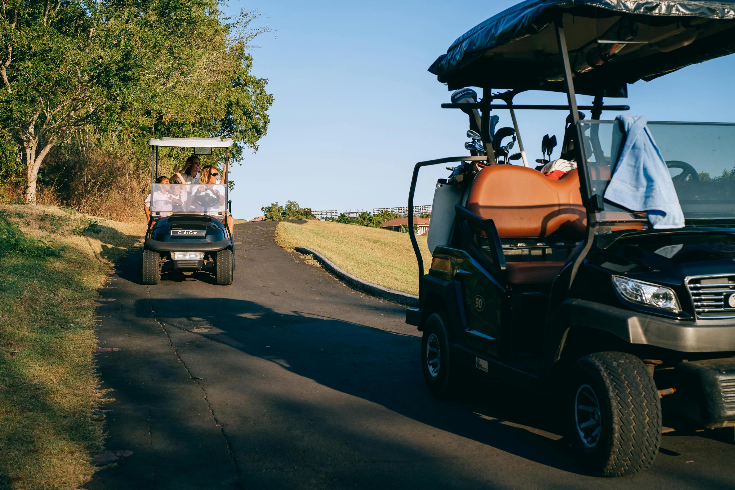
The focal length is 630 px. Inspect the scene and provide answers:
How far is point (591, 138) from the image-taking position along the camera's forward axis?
385cm

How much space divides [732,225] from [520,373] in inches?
65.8

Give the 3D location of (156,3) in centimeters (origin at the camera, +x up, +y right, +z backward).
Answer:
(970, -847, -2550)

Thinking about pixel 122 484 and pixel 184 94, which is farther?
pixel 184 94

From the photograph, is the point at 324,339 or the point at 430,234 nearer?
the point at 430,234

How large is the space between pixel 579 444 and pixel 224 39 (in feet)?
120

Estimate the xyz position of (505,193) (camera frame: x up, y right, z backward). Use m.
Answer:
(0.41, 1.10, -5.06)

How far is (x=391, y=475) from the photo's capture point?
364 centimetres

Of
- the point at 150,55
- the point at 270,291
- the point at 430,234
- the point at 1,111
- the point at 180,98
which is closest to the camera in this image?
the point at 430,234

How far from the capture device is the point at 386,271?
720 inches

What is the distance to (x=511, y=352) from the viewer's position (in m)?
4.38

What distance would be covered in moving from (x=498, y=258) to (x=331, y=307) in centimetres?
643

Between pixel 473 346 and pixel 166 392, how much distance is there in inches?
104

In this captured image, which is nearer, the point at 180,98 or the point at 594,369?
the point at 594,369

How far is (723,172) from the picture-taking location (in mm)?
4234

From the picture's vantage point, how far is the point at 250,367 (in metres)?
6.38

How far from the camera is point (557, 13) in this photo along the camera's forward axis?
12.7 feet

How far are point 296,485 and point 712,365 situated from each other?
227 centimetres

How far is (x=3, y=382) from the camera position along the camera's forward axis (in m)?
5.09

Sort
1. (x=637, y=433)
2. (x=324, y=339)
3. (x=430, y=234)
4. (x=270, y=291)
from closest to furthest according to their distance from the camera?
(x=637, y=433) → (x=430, y=234) → (x=324, y=339) → (x=270, y=291)

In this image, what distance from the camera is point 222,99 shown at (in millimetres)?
39906

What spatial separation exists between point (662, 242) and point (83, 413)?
4128mm

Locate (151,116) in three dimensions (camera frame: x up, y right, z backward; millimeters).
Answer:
(5587, -9367, -27516)
